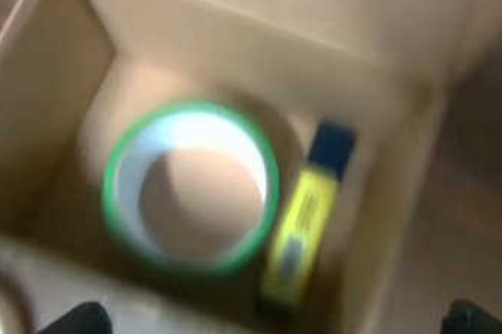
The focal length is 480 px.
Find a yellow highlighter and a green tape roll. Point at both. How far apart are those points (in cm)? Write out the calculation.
Yellow highlighter: pixel (294, 247), depth ~ 27.0 cm
Green tape roll: pixel (195, 125), depth ~ 27.1 cm
Gap in the image plane ~ 8.8 cm
Depth gap = 27.1 - 27.0 = 0.1 cm
Distance = sqrt(gap in the image plane**2 + depth gap**2) = sqrt(8.8**2 + 0.1**2) = 8.8 cm
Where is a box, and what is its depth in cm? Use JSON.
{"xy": [303, 9], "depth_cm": 21.6}
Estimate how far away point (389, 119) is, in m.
0.257
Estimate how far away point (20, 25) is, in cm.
21.1
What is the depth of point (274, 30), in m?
0.214
